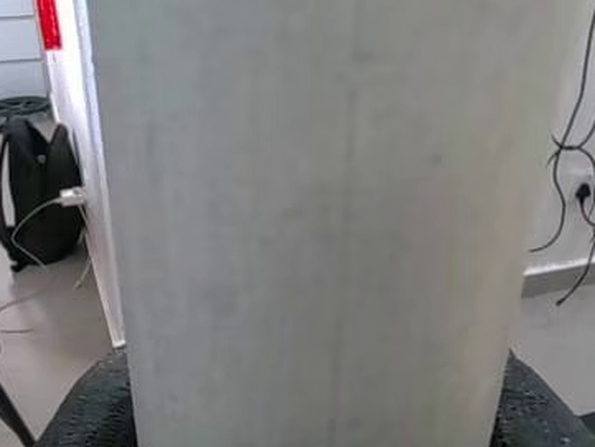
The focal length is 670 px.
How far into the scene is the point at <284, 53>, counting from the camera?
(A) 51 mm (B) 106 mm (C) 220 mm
A
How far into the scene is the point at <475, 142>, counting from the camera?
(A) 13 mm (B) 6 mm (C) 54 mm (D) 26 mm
C
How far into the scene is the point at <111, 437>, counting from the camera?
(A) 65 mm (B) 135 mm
A
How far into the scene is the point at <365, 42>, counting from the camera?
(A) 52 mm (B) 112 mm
A
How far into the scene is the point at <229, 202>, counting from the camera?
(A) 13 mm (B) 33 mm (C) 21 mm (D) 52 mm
D
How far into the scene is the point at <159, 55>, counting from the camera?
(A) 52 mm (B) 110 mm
A
